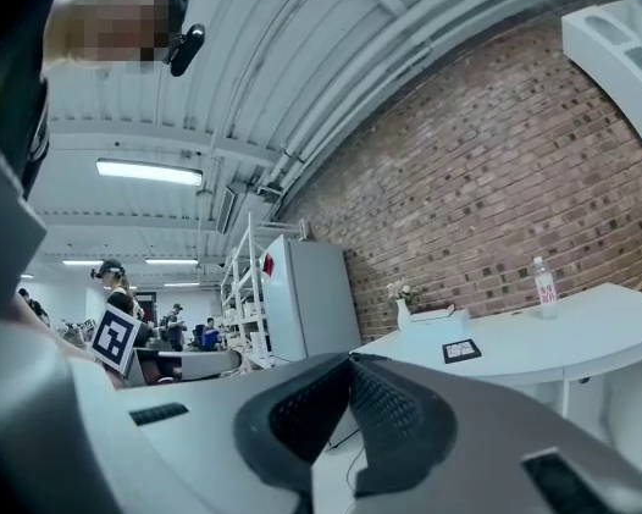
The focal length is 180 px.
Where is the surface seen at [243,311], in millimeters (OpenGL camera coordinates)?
(-1087, -755, -2449)

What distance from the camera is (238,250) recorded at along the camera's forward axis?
2.25m

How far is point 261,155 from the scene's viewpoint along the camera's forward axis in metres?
2.07

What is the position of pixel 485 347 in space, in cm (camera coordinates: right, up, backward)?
(53.1, -30.3, -42.6)

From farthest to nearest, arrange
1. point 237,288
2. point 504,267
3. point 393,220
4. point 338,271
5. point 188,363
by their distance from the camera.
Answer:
point 237,288 → point 338,271 → point 393,220 → point 504,267 → point 188,363

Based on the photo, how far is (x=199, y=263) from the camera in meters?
4.20

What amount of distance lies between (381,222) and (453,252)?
0.58 m

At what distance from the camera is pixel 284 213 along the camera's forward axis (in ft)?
9.14

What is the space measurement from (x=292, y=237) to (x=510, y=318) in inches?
81.81

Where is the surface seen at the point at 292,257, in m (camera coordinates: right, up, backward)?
(-0.201, 0.000, -1.285)

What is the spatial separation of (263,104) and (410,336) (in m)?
2.36

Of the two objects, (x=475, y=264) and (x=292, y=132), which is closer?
(x=475, y=264)

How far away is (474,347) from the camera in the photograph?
435 mm

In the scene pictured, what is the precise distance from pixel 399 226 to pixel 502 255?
26.54 inches

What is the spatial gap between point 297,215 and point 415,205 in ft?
5.46

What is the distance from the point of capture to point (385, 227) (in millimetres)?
1303

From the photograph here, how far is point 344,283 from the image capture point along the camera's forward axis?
147.8 cm

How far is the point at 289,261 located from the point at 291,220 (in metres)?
1.46

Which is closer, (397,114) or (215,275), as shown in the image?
(397,114)

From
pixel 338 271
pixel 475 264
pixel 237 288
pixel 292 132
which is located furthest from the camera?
pixel 237 288

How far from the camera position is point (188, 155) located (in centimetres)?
191.1

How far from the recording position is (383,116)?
1304 mm

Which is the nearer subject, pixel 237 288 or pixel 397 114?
pixel 397 114
